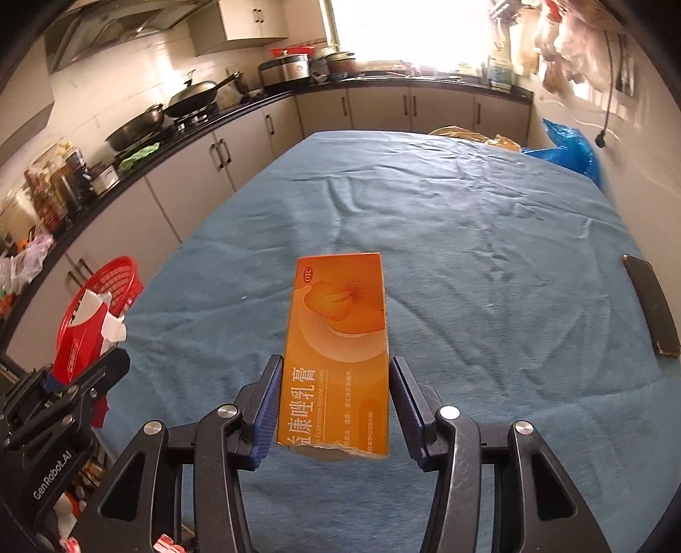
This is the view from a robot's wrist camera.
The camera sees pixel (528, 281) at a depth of 19.9 centimeters.
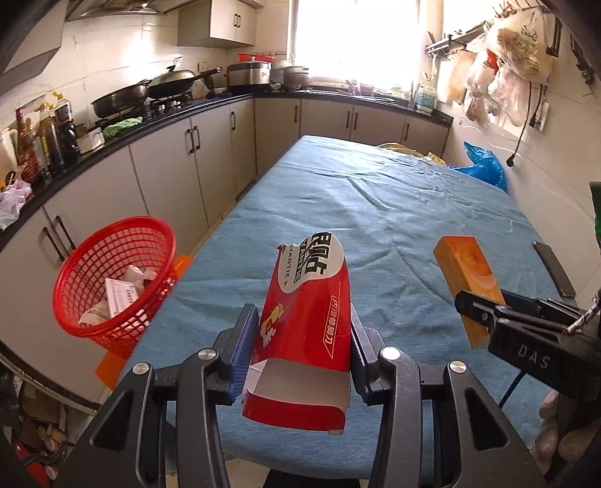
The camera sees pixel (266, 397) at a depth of 7.0 centimeters.
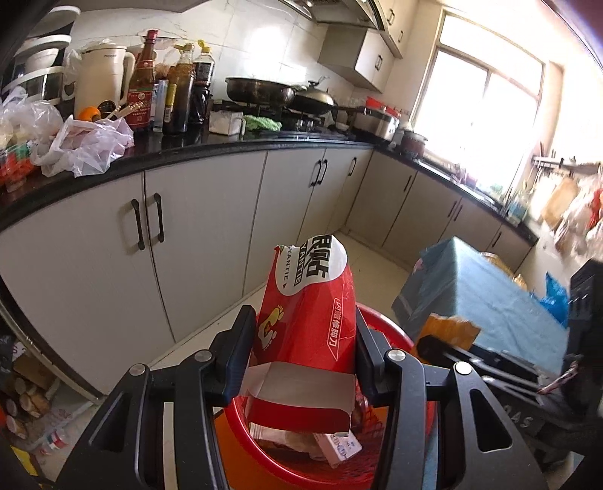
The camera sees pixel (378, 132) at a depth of 142.4 centimeters.
